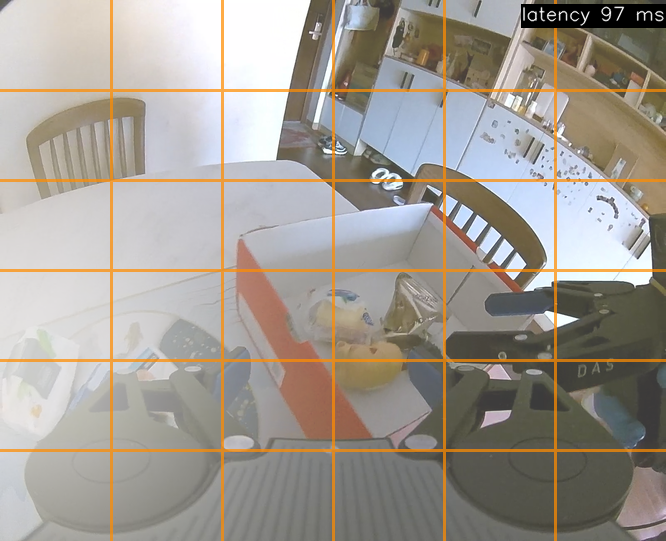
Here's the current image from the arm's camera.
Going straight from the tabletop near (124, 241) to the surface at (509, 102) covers two hundred eleven centimetres.
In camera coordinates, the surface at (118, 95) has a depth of seventy-seven centimetres.
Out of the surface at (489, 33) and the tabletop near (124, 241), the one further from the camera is the surface at (489, 33).
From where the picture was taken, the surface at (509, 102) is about one hundred fifty-one centimetres away.
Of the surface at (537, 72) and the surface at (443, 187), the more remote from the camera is the surface at (537, 72).
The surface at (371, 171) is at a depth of two hundred fifty-six centimetres.
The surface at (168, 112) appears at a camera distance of ninety-four centimetres.
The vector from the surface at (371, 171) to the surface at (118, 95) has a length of two hundred thirteen centimetres.
